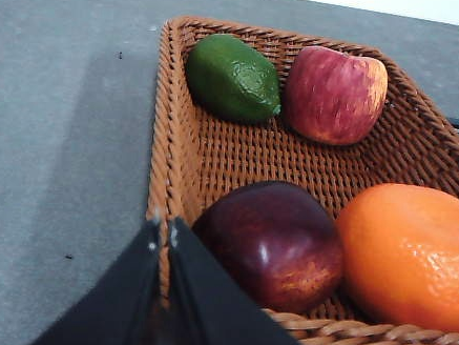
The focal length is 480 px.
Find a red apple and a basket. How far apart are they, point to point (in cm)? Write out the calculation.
Red apple: at (336, 89), depth ≈ 33.0 cm
Basket: at (205, 156), depth ≈ 33.2 cm
Difference across the image ≈ 10.1 cm
Depth difference = 33.2 - 33.0 = 0.2 cm
Total distance = sqrt(difference across the image^2 + depth difference^2) = sqrt(10.1^2 + 0.2^2) = 10.1 cm
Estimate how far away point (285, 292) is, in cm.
19.3
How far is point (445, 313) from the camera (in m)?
0.20
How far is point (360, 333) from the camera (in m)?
0.17
